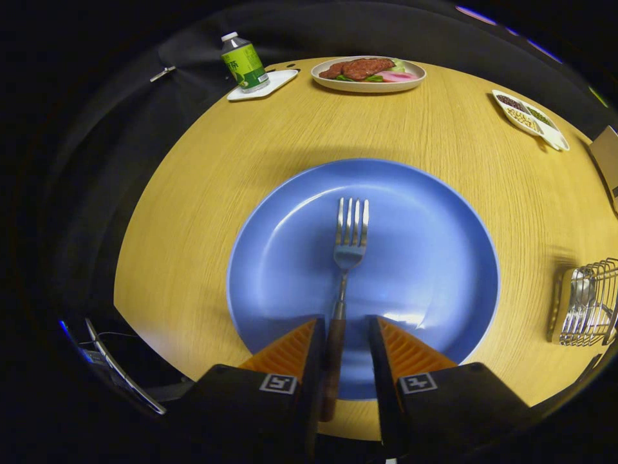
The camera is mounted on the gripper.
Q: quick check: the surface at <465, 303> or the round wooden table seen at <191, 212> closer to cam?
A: surface at <465, 303>
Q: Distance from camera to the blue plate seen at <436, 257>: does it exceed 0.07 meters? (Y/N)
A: Y
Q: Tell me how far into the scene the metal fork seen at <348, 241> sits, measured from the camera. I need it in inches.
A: 6.4
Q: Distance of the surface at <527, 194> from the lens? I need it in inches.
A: 5.3
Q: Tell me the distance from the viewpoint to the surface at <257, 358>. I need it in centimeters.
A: 8.9
